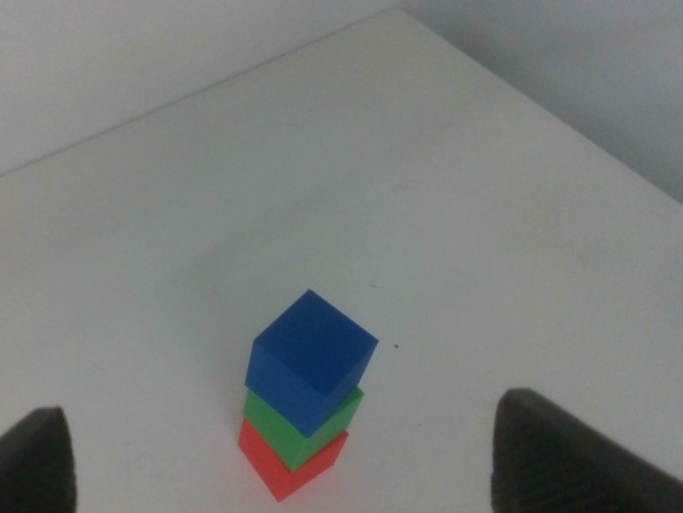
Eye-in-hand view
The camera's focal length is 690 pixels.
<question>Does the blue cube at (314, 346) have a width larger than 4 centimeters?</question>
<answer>yes</answer>
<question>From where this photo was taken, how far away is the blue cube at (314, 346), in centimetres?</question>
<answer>36.8</answer>
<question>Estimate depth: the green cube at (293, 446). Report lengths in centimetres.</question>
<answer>40.4</answer>
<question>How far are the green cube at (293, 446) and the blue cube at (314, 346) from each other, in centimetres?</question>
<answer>7.2</answer>
